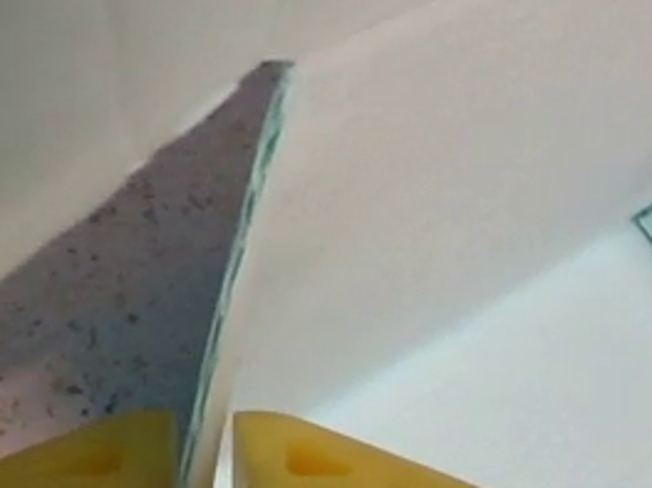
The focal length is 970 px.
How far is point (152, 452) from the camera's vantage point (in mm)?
81

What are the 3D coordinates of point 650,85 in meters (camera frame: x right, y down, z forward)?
(0.043, -0.022, 0.135)

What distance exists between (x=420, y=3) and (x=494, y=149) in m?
0.04

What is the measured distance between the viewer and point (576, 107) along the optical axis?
125mm

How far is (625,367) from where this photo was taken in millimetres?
243

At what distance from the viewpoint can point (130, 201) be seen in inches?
8.21

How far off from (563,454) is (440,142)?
0.14m

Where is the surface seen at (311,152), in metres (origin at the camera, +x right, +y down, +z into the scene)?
(-0.002, -0.009, 0.090)

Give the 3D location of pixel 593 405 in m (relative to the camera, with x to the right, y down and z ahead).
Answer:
(0.060, 0.036, 0.237)

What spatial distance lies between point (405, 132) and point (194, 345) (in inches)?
4.61

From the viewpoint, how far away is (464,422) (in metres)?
0.22

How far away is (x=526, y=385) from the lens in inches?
9.11

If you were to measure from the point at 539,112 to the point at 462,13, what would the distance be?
34 mm

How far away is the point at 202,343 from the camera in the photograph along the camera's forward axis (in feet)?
0.68

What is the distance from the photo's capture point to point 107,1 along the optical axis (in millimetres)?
58

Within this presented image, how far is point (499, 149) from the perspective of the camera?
121 millimetres
